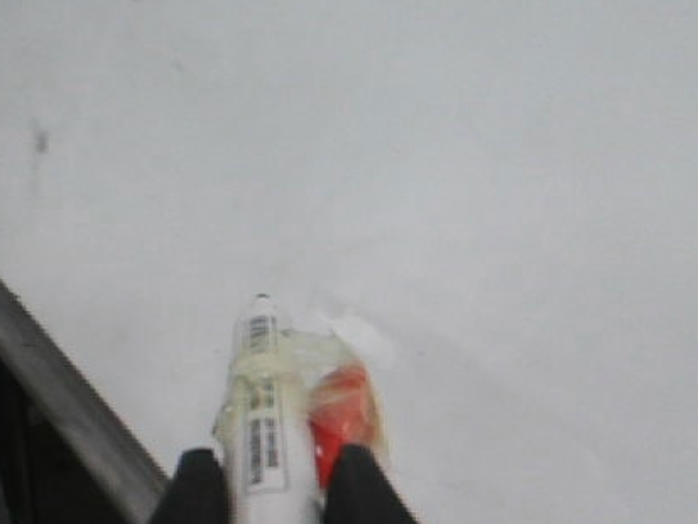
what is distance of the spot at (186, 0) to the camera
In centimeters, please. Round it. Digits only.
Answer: 35
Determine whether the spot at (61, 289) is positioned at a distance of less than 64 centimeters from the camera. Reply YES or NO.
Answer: YES
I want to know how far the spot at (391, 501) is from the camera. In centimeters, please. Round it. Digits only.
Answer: 10
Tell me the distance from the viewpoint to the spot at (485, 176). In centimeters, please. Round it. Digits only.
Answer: 25
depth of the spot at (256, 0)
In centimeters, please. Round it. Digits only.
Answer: 33
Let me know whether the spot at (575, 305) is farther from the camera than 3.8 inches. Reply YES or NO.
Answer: YES
